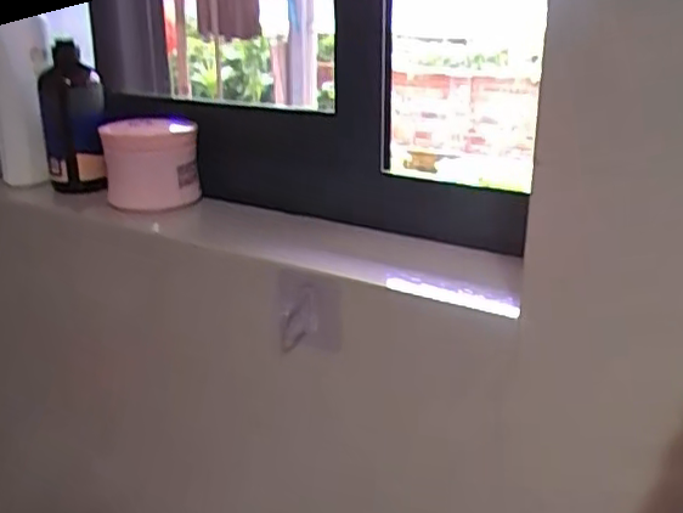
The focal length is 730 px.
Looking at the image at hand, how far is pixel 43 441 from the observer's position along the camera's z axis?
90.4 centimetres

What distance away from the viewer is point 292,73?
288.0cm

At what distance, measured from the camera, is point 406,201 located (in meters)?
0.703

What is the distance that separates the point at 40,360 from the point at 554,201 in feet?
2.147

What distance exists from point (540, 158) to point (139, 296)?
484 mm

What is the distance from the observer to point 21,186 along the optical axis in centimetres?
86.9

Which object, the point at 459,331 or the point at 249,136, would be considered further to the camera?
the point at 249,136

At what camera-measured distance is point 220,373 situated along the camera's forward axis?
753 mm

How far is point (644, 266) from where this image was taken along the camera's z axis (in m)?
0.599

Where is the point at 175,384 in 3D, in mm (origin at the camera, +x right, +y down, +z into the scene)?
(-184, 142, 805)

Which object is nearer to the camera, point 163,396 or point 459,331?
point 459,331

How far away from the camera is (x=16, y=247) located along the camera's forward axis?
34.82 inches

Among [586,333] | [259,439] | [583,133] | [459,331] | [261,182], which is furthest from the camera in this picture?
[261,182]

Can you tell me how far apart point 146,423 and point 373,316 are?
0.383 m

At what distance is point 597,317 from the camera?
2.105 feet

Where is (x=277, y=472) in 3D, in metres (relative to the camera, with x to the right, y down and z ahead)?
(-0.067, 0.227, 0.763)

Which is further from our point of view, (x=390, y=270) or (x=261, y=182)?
(x=261, y=182)

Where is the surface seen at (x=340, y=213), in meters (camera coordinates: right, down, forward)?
(-0.001, -0.046, 0.780)

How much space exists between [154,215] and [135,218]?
0.027m

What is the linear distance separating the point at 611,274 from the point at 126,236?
0.488 meters

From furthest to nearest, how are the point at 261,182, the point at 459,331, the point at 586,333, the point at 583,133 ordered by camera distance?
1. the point at 261,182
2. the point at 586,333
3. the point at 459,331
4. the point at 583,133

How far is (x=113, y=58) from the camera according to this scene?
92.2 cm

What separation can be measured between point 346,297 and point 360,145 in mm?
188
